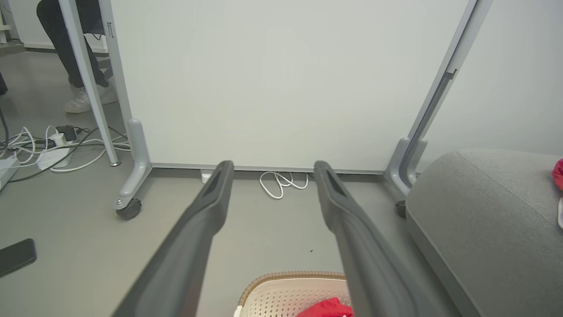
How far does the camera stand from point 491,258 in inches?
15.54

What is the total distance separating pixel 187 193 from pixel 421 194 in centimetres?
74.7

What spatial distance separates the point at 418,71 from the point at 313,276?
0.676m

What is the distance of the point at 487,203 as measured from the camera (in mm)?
425

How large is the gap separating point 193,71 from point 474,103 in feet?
3.161

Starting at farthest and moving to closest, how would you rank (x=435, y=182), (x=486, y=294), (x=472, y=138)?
1. (x=472, y=138)
2. (x=435, y=182)
3. (x=486, y=294)

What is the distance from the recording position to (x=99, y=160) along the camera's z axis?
0.840 m

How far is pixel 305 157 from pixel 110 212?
0.661 metres

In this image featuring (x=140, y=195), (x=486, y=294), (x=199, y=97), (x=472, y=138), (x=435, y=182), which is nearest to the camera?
(x=486, y=294)

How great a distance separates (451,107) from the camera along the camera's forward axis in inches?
29.64

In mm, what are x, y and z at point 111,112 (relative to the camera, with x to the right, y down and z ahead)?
(-985, -232, 1212)

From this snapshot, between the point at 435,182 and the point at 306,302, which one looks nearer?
the point at 306,302

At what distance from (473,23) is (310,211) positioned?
77.3 centimetres

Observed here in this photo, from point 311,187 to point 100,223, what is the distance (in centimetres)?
70.3

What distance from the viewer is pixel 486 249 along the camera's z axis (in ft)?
1.329

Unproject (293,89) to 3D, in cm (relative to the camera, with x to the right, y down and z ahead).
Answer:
(3.8, -19.3, 66.3)

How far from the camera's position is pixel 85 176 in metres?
0.757

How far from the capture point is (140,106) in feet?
2.104

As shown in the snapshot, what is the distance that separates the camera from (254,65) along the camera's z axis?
2.014ft

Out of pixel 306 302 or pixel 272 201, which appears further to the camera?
pixel 272 201

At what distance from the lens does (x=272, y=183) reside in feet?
2.798

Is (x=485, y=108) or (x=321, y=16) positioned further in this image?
(x=485, y=108)

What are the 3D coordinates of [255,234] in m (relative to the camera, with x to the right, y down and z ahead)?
(-0.077, 0.250, 0.647)
